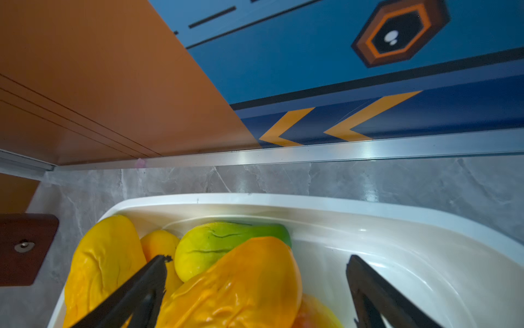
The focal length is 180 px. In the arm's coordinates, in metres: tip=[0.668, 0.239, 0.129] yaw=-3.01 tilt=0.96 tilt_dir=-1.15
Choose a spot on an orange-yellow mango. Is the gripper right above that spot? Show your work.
Orange-yellow mango: at (240, 286)
Spot straight below the gripper: (273, 262)
Gap right in the picture ≈ -0.016 m
Gap up in the picture ≈ -0.011 m
Picture right, in the arm's axes = (cos(yaw), sin(yaw)) = (cos(-3.01), sin(-3.01)) = (-0.991, -0.131)
Picture up, in the arm's axes = (-sin(yaw), cos(yaw)) = (0.131, -0.991)
Move = gap right × picture right + gap up × picture up = -0.016 × (-0.991, -0.131) + (-0.011) × (0.131, -0.991) = (0.014, 0.013) m
Target = tip + move = (0.668, 0.239) + (0.014, 0.013) = (0.682, 0.252) m
Length of the move = √(0.014² + 0.013²) = 0.019 m
Lined up (within 0.02 m)? 0.019 < 0.02, so yes
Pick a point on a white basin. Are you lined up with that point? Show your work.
White basin: at (283, 200)
Spot straight below the gripper: (273, 262)
Gap right in the picture ≈ 0.009 m
Gap up in the picture ≈ 0.038 m
Picture right, in the arm's axes = (cos(yaw), sin(yaw)) = (cos(-3.01), sin(-3.01)) = (-0.991, -0.131)
Picture up, in the arm's axes = (-sin(yaw), cos(yaw)) = (0.131, -0.991)
Move = gap right × picture right + gap up × picture up = 0.009 × (-0.991, -0.131) + 0.038 × (0.131, -0.991) = (-0.004, -0.039) m
Target = tip + move = (0.668, 0.239) + (-0.004, -0.039) = (0.664, 0.200) m
Length of the move = √((-0.004)² + (-0.039)²) = 0.039 m
Lined up (within 0.02 m)? 0.039 ≥ 0.02, so no
